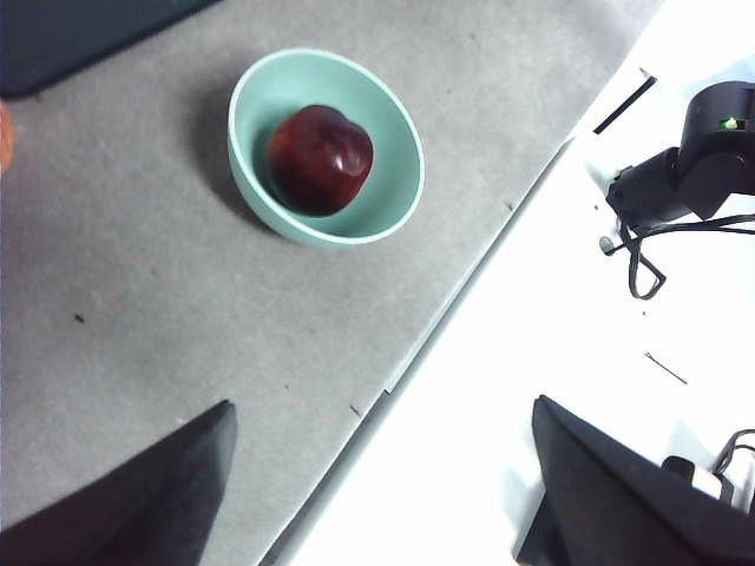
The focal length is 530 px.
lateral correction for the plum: Left.
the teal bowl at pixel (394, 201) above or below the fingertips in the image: Above.
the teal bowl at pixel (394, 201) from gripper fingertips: 23.2 cm.
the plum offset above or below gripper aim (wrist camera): Up: 3.2 cm.
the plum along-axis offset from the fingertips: 19.9 cm.
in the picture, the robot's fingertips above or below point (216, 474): Above.
